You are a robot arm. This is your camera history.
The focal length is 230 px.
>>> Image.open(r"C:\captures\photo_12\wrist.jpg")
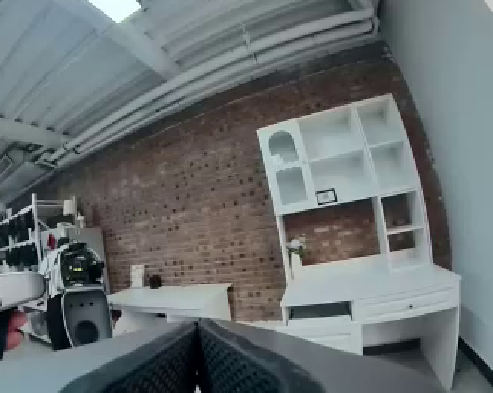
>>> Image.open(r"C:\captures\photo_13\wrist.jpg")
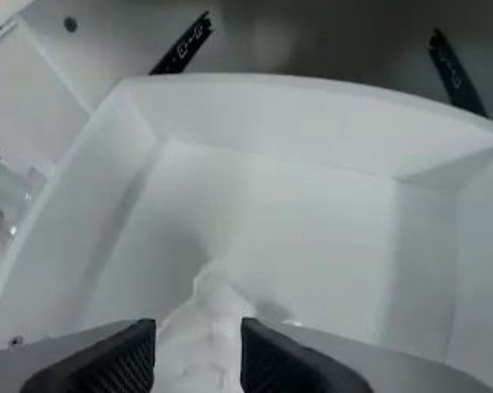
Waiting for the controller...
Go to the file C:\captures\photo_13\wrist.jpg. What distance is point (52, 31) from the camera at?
Approx. 1.6 feet
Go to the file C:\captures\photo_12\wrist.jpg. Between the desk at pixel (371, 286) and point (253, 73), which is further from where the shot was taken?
Point (253, 73)
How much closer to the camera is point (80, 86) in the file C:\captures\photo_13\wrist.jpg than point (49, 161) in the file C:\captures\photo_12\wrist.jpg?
5.7 feet
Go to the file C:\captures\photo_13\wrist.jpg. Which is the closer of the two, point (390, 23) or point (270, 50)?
Point (390, 23)
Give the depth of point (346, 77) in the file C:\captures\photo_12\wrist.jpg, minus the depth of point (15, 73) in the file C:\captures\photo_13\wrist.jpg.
4.7 feet
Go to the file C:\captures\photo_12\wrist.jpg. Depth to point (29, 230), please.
Approx. 6.5 feet
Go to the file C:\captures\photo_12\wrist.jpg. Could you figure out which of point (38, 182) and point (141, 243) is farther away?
Point (38, 182)
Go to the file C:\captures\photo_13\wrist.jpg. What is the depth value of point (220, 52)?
Approx. 1.3 feet
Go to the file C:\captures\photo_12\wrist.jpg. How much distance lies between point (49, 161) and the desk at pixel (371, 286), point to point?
Approx. 11.9 feet
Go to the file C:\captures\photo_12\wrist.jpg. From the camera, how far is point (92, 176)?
Approx. 8.4 feet
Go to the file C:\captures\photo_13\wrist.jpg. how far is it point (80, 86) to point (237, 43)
Approx. 2.1 feet
